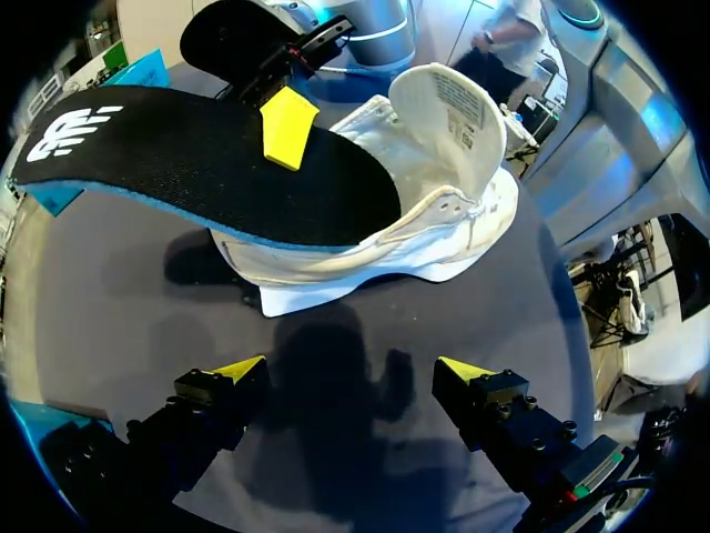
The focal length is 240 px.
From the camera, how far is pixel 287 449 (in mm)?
144

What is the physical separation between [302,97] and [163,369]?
0.237 metres

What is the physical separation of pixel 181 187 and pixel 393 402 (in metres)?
0.196

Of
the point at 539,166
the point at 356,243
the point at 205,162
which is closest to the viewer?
the point at 205,162

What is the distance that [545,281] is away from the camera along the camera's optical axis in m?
0.230

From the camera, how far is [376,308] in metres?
0.195

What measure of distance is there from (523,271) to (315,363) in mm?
252

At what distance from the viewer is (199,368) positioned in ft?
0.514

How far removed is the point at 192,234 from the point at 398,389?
0.243m

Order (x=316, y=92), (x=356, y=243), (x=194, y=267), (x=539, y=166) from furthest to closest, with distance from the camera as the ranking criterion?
1. (x=539, y=166)
2. (x=316, y=92)
3. (x=194, y=267)
4. (x=356, y=243)

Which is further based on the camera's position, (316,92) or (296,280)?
(316,92)

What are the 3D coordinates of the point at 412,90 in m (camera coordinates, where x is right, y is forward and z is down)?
(0.035, 0.104, -0.106)

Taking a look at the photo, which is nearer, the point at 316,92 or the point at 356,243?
the point at 356,243

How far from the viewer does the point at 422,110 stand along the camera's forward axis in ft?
0.380

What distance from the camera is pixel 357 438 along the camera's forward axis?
155 millimetres

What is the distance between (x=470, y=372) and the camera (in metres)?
0.087

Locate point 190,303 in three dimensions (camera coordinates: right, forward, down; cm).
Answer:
(-14.7, 17.4, 2.9)

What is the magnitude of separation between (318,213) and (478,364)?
194 mm

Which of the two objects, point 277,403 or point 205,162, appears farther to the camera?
point 277,403

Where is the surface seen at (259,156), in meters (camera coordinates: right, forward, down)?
(-0.041, 0.088, -0.051)

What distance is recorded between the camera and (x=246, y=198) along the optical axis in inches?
3.21

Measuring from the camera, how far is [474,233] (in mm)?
171

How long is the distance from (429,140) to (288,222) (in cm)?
11.3
